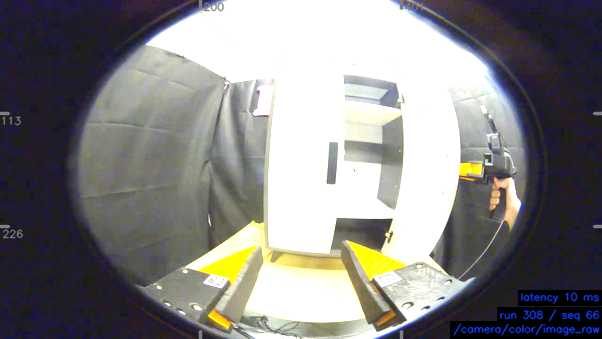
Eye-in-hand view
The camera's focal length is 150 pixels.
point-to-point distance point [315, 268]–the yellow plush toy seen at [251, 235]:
372 millimetres.
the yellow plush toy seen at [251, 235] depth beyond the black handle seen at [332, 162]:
173 millimetres.
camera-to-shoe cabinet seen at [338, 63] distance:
494 millimetres.
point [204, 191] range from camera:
1083 millimetres.
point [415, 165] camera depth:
405 millimetres.
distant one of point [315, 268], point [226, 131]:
Point [226, 131].
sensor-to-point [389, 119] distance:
596 millimetres.
